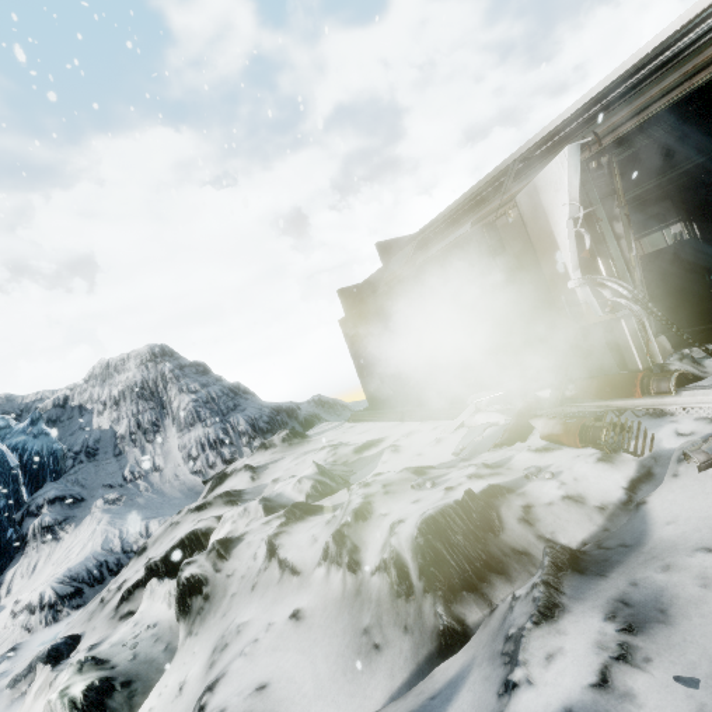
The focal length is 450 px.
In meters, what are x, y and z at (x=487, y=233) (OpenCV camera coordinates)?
(2.07, -1.93, 6.77)

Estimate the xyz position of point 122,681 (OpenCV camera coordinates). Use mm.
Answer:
(-2327, 3272, 4925)

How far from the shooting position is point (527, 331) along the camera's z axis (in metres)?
6.77

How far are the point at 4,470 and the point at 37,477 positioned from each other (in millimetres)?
750

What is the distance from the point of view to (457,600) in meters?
3.17

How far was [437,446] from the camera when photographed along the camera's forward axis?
6.80 metres

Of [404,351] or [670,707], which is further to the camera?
[404,351]

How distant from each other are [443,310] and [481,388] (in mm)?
1629

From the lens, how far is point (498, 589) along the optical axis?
320cm

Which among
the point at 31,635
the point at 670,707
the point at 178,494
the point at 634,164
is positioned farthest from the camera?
the point at 178,494

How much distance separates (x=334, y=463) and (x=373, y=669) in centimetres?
534

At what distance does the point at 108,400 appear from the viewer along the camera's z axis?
16.0 m

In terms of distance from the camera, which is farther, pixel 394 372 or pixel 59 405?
pixel 59 405

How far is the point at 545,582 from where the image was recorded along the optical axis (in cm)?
253

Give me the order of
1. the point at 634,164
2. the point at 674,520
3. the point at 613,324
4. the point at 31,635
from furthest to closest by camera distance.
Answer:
the point at 634,164 > the point at 31,635 > the point at 613,324 > the point at 674,520

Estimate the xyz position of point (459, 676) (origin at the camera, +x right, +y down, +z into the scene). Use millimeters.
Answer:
(608, 1835, 2660)

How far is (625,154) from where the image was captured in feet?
31.6

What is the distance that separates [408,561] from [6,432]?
16115mm

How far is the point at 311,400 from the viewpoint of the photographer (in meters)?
19.8

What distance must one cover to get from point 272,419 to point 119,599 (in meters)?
8.28

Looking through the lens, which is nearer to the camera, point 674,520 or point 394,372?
point 674,520

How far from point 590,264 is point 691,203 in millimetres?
9540

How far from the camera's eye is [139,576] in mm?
7211
